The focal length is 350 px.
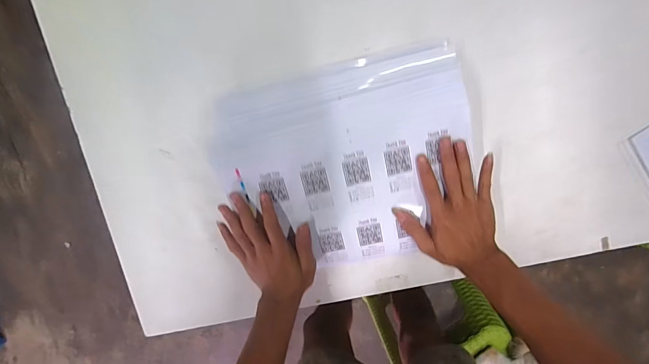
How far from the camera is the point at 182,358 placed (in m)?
1.363

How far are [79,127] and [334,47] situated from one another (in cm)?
39.5

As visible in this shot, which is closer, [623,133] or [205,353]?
[623,133]

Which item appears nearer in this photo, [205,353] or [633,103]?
[633,103]

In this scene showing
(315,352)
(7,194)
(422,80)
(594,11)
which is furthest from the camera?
(7,194)

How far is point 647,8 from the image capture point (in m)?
0.495

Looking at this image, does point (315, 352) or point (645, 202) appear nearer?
point (645, 202)

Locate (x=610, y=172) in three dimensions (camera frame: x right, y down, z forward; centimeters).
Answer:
(42.4, -1.4, 52.0)

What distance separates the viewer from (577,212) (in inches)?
20.84

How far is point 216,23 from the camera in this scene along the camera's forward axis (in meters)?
0.493

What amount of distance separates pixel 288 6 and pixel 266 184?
0.263 meters

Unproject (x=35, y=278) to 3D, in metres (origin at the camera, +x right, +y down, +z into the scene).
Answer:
(-1.041, 0.347, 1.261)

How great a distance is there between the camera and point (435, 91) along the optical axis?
1.398 feet

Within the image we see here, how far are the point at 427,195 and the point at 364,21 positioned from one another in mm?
267

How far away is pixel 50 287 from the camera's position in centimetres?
127.2

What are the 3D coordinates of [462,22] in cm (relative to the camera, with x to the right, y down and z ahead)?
(18.8, -21.8, 47.9)

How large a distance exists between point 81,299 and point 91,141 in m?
1.059

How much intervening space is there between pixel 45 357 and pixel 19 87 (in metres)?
1.010

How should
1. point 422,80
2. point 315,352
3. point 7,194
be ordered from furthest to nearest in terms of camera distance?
point 7,194 → point 315,352 → point 422,80

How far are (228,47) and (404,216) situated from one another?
0.345 meters

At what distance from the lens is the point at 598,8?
49.3cm

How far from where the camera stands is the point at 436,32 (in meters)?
0.484

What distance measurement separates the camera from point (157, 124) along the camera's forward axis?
1.692 feet
